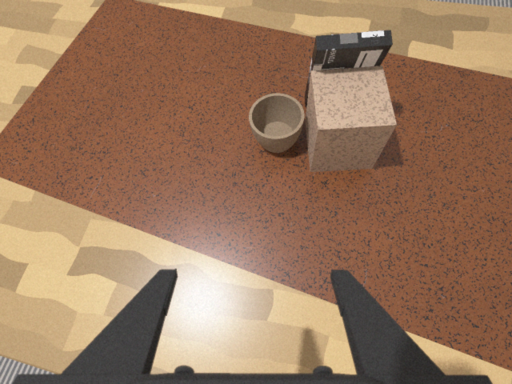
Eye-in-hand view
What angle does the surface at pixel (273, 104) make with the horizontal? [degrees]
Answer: 84
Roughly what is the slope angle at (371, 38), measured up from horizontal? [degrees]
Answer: 14
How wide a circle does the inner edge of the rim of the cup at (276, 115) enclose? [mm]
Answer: 55
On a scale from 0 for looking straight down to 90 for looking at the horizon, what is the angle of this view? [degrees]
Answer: 24
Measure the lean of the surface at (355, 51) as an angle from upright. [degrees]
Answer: 13
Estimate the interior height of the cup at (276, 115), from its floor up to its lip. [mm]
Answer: 40
